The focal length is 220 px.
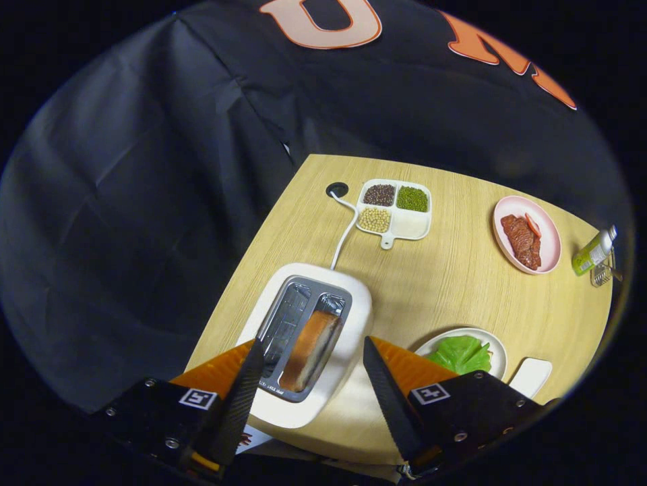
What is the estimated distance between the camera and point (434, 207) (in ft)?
1.444

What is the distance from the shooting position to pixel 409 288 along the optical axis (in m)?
0.363

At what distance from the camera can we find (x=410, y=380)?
0.078m

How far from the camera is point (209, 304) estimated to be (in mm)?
827

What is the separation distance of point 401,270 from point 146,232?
74.1 cm

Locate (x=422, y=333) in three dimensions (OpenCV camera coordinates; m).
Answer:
(0.168, 0.169, 0.313)

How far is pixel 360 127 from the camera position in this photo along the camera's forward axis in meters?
0.655

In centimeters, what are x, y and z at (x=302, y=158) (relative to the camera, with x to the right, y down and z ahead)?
(-8.6, -42.6, 91.1)

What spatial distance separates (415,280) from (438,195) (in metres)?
0.243

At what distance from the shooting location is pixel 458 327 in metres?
0.300

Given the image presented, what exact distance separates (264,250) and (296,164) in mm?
603

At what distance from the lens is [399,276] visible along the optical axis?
0.381m

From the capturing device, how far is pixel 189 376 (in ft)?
0.248

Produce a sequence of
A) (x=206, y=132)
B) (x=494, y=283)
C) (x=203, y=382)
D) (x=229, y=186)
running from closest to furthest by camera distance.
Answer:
(x=203, y=382) < (x=494, y=283) < (x=206, y=132) < (x=229, y=186)

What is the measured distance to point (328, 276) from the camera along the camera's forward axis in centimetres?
23.7

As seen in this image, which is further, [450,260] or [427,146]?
[427,146]

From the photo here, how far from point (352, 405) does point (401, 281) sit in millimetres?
265

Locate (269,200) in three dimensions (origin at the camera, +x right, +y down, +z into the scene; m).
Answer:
(-0.243, -0.220, 0.962)

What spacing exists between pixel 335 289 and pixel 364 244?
0.225 metres

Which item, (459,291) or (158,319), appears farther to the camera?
(158,319)

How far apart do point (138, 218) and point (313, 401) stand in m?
0.724

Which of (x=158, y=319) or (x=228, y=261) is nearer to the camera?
(x=158, y=319)

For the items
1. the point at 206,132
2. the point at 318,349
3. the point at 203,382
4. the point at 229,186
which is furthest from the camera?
the point at 229,186
